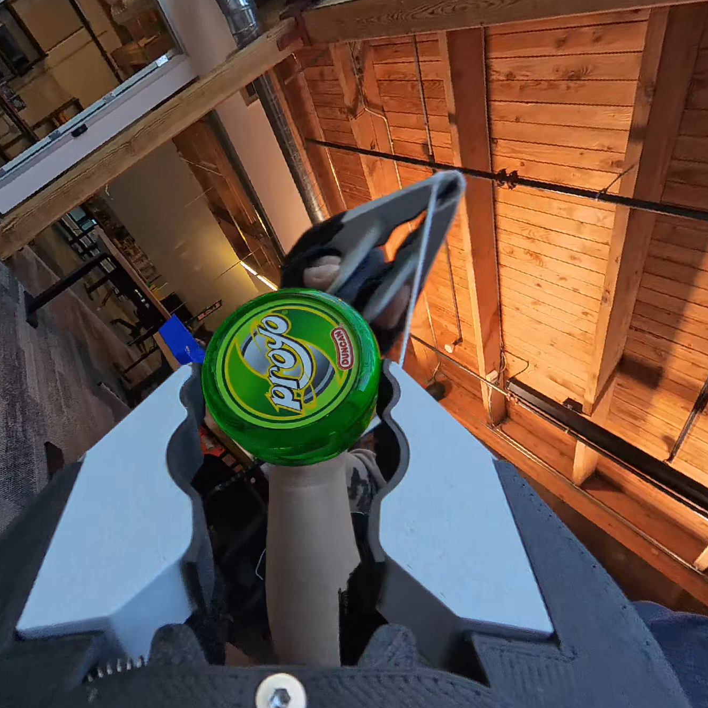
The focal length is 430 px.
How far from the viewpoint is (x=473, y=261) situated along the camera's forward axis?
4.191 metres

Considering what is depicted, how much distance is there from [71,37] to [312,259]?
22.435 ft

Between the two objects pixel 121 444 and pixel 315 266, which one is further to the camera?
pixel 315 266

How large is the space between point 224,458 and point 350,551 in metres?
1.472

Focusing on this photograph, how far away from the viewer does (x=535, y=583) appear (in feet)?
0.223

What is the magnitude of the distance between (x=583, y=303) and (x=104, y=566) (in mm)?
4248

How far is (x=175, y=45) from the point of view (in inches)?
171.49

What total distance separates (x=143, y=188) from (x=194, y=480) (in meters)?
4.036

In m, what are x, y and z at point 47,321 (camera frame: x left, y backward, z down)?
(2.286, -2.913, -0.231)

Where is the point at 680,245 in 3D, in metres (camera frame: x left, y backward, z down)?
(-1.913, -3.004, -0.608)

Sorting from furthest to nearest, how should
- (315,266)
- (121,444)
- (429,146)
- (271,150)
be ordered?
1. (271,150)
2. (429,146)
3. (315,266)
4. (121,444)

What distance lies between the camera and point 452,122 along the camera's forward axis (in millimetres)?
3418

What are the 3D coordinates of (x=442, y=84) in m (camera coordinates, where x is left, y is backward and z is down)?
(-0.612, -3.683, -2.011)

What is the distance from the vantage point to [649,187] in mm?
2801

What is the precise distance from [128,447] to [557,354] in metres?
4.870

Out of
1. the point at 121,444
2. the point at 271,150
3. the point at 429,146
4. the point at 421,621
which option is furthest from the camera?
the point at 271,150

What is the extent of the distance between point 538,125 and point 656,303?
4.781ft

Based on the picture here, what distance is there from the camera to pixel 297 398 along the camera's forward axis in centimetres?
12.4

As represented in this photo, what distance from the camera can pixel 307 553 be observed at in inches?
11.80

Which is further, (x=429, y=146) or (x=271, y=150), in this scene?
(x=271, y=150)

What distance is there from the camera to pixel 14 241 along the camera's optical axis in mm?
2900

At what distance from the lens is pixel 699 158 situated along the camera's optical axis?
8.779 ft

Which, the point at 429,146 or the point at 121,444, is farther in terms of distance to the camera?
the point at 429,146
